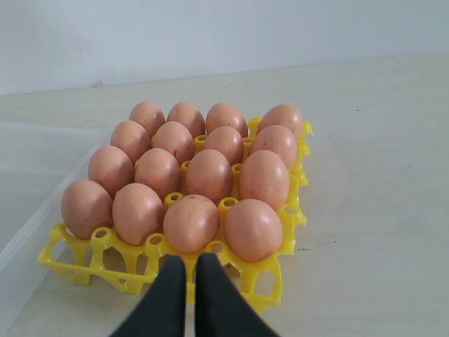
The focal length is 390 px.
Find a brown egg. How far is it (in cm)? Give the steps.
Pixel: (253, 227)
Endpoints: (231, 208), (275, 252)
Apparent size = √((275 − 231)² + (252 − 208)²) = 62 px
Physical size ≈ 4.3 cm
Distance = focal length × physical size / apparent size = 390 × 4.3 / 62 = 27.0 cm
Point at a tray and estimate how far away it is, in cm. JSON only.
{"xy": [3, 174], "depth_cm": 48.3}
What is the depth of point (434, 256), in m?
0.316
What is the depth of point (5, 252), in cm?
29.4
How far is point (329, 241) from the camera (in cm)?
34.1
